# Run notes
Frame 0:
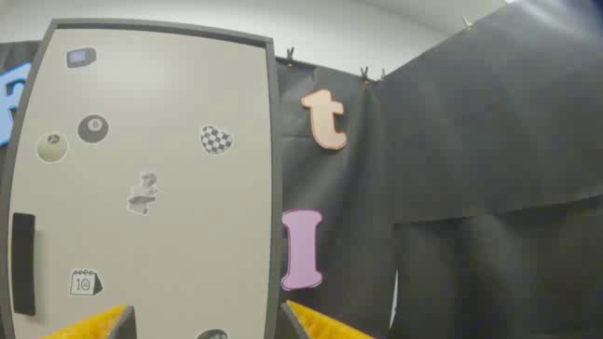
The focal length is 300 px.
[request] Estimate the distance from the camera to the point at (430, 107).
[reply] Roughly 965 mm.
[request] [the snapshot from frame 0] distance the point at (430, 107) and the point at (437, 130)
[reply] Roughly 99 mm.
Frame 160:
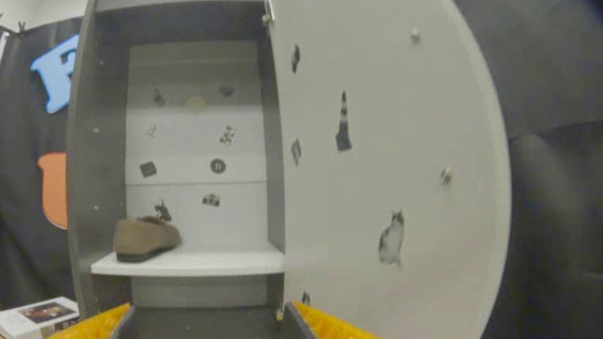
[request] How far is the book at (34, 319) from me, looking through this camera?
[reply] Roughly 389 mm.
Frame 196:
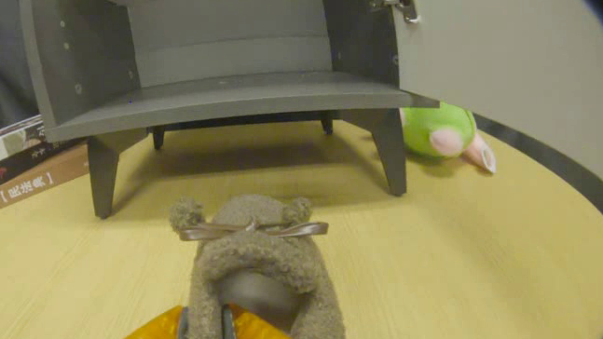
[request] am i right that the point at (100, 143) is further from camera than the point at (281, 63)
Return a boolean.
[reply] False
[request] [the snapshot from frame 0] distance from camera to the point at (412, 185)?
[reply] Roughly 1031 mm.
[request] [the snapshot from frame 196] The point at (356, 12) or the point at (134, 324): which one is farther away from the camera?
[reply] The point at (356, 12).
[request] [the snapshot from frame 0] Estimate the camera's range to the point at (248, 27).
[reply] Roughly 1504 mm.
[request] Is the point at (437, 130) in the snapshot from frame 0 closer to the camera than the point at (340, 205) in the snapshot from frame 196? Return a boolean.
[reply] False
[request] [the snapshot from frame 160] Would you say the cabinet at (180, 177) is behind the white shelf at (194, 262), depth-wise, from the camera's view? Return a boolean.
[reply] True
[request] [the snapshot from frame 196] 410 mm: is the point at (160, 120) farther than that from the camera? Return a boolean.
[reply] False
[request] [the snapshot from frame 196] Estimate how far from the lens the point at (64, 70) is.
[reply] Roughly 224 mm.
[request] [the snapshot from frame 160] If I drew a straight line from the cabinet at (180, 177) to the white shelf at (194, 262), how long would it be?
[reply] Roughly 266 mm.
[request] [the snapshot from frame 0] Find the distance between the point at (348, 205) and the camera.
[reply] Roughly 1163 mm.
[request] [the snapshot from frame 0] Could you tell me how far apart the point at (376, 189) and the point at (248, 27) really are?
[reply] Roughly 1185 mm.
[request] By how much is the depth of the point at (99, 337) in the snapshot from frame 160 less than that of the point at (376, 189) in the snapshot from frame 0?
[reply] 1093 mm.
